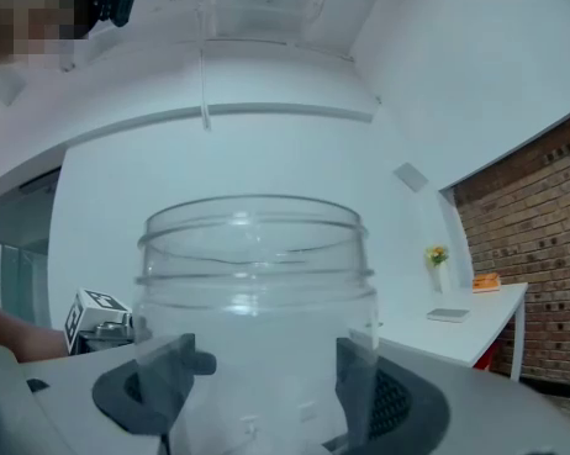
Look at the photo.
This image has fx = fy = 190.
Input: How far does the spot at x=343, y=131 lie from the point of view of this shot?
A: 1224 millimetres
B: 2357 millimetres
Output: A: 1224 millimetres
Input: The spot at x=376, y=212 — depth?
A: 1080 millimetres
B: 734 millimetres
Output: A: 1080 millimetres
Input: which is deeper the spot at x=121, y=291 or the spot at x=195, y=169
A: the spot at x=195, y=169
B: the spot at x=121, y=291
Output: A: the spot at x=195, y=169
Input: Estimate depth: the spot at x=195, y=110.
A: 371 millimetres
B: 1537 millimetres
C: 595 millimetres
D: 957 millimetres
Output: D: 957 millimetres
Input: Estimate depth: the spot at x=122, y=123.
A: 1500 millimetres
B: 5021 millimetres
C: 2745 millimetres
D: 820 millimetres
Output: D: 820 millimetres
